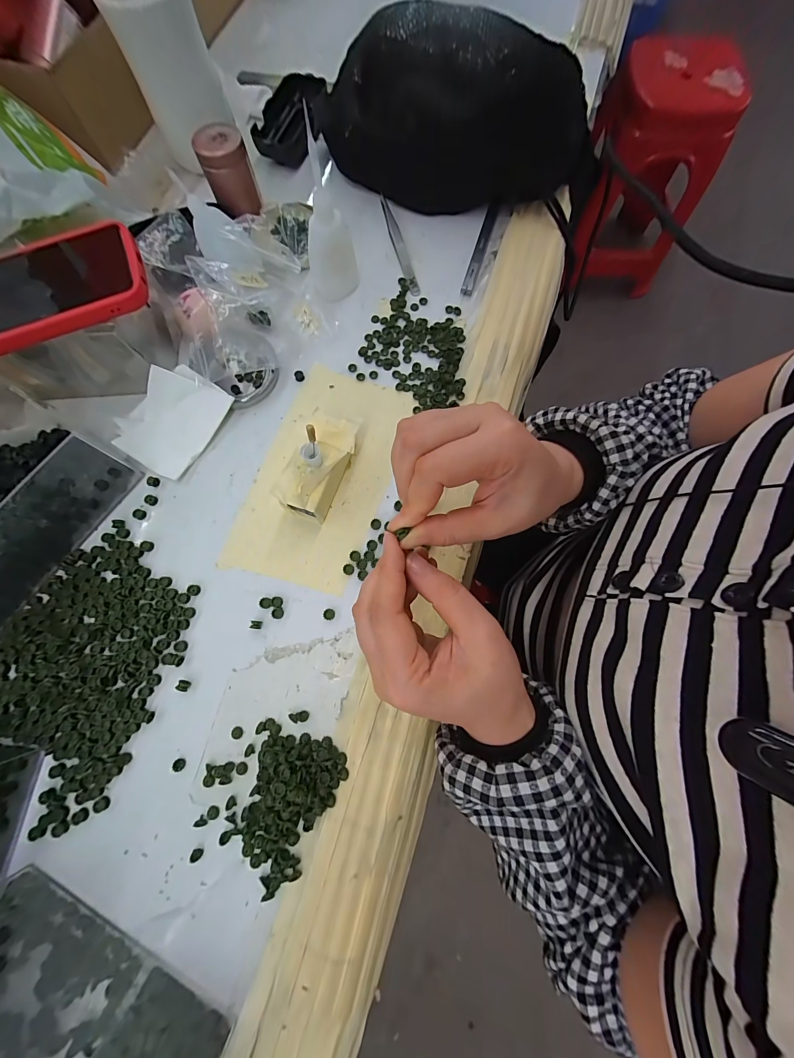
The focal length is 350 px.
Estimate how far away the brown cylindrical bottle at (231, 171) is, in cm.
33.2
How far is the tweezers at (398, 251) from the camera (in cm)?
35.5
